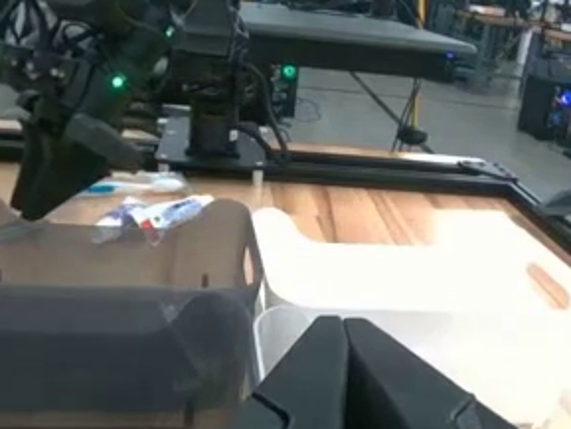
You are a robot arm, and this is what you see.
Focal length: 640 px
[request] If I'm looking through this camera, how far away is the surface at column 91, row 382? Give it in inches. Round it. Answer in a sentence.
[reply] Its depth is about 13 in.
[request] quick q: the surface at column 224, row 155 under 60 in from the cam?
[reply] Yes
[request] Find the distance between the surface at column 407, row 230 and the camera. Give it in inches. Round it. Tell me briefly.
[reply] Roughly 26 in.
